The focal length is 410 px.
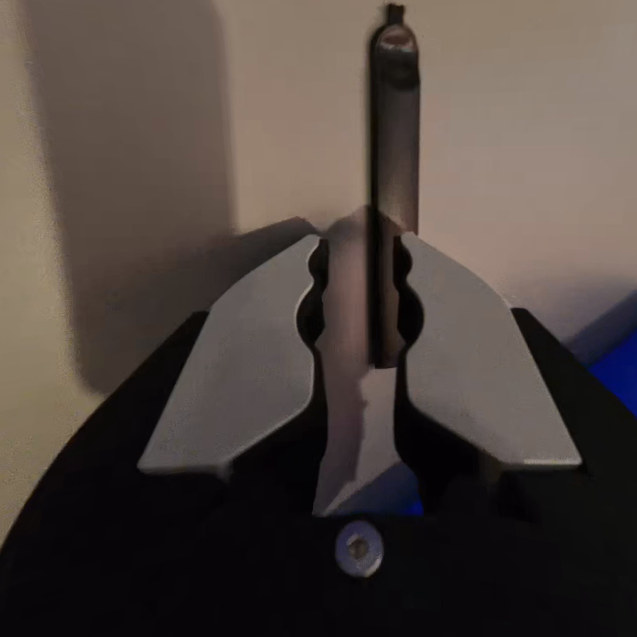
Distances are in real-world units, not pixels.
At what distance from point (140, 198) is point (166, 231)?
0.012m

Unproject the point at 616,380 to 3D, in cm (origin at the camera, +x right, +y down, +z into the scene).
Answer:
(16.3, 3.2, 21.1)

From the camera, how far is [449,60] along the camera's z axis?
140 mm

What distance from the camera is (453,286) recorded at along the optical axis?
0.326 feet

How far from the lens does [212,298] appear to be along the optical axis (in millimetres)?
139

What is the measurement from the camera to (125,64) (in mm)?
109

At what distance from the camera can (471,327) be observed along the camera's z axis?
0.289 feet

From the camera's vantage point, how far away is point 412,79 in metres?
0.134

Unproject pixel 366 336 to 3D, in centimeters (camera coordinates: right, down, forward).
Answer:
(2.1, 0.6, 16.6)

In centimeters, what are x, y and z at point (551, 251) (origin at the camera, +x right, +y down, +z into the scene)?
(11.8, -3.5, 19.0)

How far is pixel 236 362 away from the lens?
8.6cm

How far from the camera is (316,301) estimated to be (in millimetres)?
104

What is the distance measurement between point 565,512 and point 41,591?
0.223 feet

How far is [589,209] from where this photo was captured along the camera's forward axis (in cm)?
19.1
